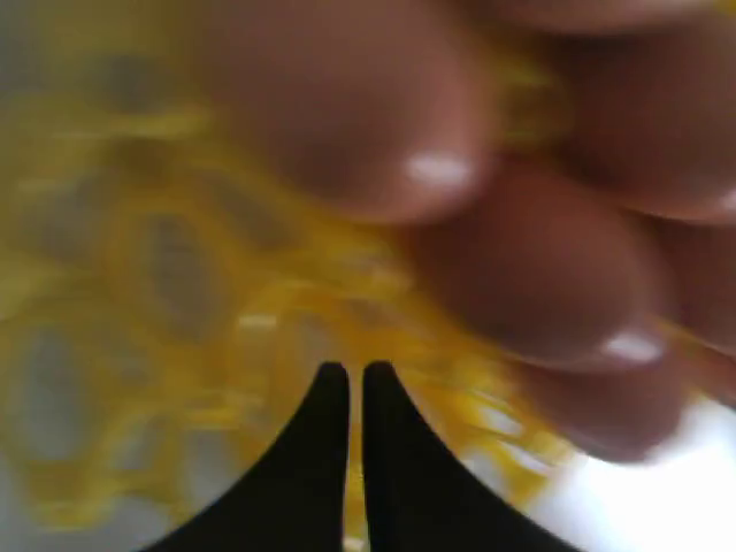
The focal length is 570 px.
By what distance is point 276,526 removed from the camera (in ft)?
0.208

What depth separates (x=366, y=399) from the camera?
10.2 centimetres

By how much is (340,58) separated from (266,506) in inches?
2.45

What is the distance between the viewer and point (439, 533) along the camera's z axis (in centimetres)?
6.3

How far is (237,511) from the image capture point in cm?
6.7

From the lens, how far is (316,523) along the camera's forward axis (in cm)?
6.4

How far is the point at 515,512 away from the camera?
2.70 inches

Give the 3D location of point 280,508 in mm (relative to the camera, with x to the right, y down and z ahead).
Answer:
(-10, 30, 67)

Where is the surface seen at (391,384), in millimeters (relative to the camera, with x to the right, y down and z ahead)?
(5, 24, 104)

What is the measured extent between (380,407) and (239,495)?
0.103 ft

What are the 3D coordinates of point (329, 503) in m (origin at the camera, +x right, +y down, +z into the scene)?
(-0.005, 0.031, 0.070)

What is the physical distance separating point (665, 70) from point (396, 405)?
71 millimetres

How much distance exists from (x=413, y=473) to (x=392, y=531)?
0.041 feet

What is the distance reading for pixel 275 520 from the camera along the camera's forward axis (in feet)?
0.212

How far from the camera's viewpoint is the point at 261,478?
7.5cm

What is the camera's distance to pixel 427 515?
0.218 feet
